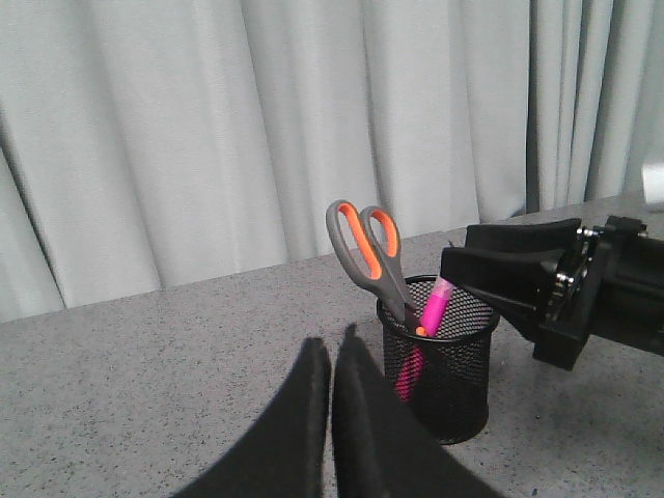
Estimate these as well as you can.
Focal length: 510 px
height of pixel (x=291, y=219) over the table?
5.3 cm
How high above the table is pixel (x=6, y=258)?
8.0 cm
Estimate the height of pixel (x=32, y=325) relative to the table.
0.0 cm
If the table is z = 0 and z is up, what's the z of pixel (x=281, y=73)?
23.5 cm
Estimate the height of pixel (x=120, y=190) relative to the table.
13.1 cm
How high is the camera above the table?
30.9 cm
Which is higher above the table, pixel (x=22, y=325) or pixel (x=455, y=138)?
pixel (x=455, y=138)
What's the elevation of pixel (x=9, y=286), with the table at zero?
4.4 cm
